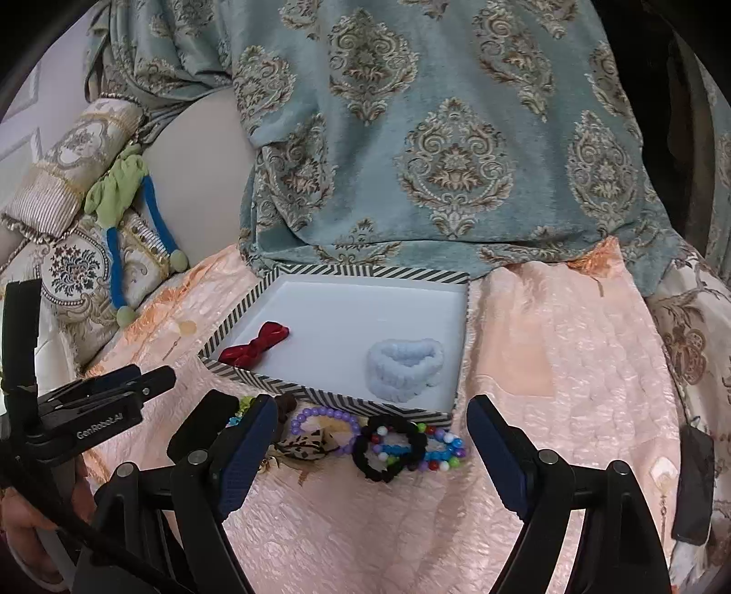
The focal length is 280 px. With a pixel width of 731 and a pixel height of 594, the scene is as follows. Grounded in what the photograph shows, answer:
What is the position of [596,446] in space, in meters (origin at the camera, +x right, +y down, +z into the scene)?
(0.221, 0.118, 0.186)

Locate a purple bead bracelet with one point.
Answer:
(320,423)

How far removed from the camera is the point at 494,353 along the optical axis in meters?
0.286

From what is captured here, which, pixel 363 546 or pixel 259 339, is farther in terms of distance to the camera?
pixel 259 339

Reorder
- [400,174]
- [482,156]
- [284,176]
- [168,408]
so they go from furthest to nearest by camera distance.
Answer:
[284,176] > [400,174] > [482,156] > [168,408]

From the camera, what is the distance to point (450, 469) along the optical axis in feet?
0.695

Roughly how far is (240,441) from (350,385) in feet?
0.770

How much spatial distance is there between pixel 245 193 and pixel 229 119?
0.759 ft

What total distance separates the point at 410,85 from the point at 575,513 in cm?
65.4

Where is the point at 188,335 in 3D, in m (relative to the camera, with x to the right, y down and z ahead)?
(-0.335, 0.020, 0.447)

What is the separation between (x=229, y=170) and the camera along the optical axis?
572mm

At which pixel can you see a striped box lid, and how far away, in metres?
(320, 393), 0.267 metres

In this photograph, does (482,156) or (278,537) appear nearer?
(278,537)

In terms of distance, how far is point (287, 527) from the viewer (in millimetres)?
191

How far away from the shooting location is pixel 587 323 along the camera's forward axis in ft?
0.991

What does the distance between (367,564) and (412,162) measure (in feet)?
1.820

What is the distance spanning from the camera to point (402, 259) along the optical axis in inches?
18.82

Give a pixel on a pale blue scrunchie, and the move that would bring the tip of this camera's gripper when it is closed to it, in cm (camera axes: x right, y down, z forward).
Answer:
(407, 368), offset (3.5, 0.4, 12.7)

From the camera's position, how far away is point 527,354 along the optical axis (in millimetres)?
294

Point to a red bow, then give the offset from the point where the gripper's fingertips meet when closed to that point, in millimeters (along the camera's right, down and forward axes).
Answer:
[254, 347], offset (-150, -6, 218)

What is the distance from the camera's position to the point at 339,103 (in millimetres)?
385
